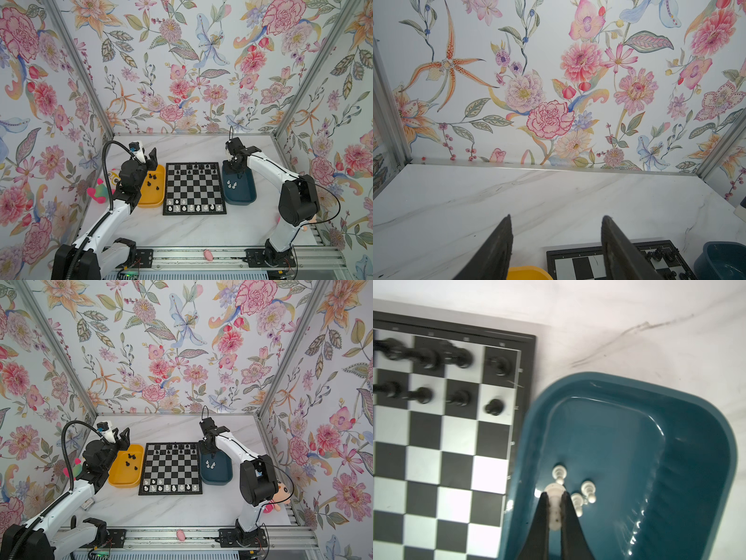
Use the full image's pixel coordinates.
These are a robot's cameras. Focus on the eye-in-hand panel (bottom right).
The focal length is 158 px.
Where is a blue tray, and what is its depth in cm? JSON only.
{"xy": [688, 424], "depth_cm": 14.5}
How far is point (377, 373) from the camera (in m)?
0.161
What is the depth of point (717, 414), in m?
0.115
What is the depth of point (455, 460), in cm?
16.8
